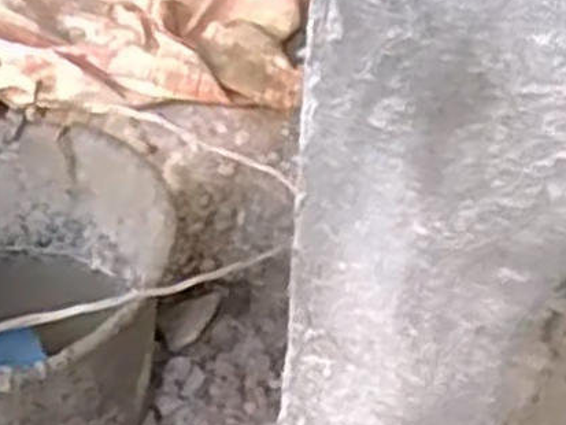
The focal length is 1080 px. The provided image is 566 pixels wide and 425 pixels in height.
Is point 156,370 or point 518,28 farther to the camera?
point 156,370

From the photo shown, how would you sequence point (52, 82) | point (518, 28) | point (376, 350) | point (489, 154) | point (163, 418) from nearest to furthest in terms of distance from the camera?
1. point (518, 28)
2. point (489, 154)
3. point (376, 350)
4. point (163, 418)
5. point (52, 82)

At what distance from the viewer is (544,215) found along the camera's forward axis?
1.065 feet

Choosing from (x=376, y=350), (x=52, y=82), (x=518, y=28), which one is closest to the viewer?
(x=518, y=28)

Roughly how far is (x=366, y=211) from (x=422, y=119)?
4.7 cm

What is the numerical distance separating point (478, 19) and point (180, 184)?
2.171 ft

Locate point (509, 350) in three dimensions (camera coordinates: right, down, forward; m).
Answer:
(0.077, 0.047, 0.372)

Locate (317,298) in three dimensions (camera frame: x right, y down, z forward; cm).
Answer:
(1.2, 3.1, 39.5)

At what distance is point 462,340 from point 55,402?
33.8cm

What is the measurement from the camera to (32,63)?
929mm

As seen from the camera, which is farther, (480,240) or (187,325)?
(187,325)

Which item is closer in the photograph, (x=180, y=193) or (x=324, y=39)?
(x=324, y=39)

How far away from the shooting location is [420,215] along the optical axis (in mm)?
347

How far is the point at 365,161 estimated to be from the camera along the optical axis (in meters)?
0.338

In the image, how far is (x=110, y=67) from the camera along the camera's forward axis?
0.942 metres

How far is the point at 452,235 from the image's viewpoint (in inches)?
13.67

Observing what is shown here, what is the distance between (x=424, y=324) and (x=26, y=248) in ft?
1.627

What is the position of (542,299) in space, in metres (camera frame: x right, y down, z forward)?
(0.082, 0.028, 0.346)

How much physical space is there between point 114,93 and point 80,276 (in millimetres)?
199

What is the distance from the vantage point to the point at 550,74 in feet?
0.961

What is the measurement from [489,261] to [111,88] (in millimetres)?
647

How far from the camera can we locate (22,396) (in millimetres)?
613

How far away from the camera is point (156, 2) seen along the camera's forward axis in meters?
1.052
